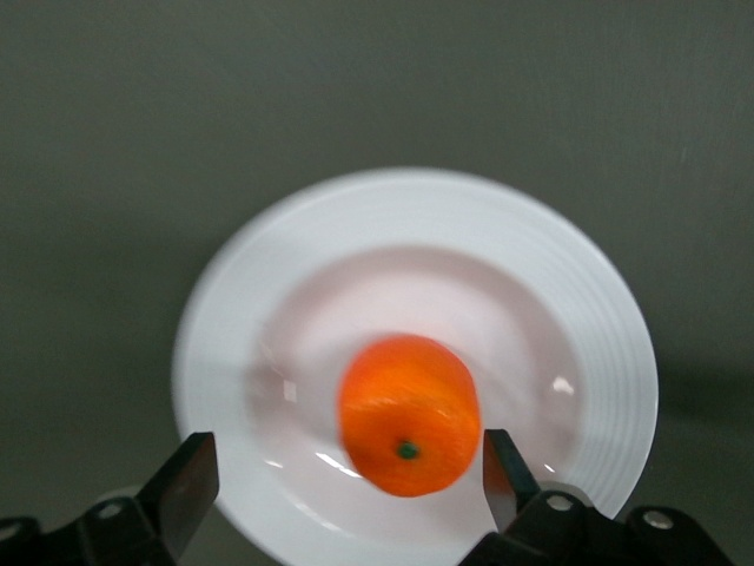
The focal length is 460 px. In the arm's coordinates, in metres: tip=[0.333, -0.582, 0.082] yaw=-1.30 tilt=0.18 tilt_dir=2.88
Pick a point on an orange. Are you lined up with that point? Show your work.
Orange: at (409, 413)
Going straight down, the gripper lands at: (359, 431)
Offset right in the picture ≈ 0.020 m
Offset up in the picture ≈ 0.009 m
Picture right, in the arm's axes = (cos(yaw), sin(yaw)) = (cos(-1.30), sin(-1.30)) = (0.267, -0.964)
Picture up, in the arm's axes = (-sin(yaw), cos(yaw)) = (0.964, 0.267)
Move = offset right × picture right + offset up × picture up = 0.020 × (0.267, -0.964) + 0.009 × (0.964, 0.267) = (0.014, -0.017) m
New position = tip + move = (0.333, -0.582) + (0.014, -0.017) = (0.347, -0.599) m
Length of the move = √(0.014² + (-0.017)²) = 0.022 m
Lined up (within 0.02 m)? 0.022 ≥ 0.02, so no
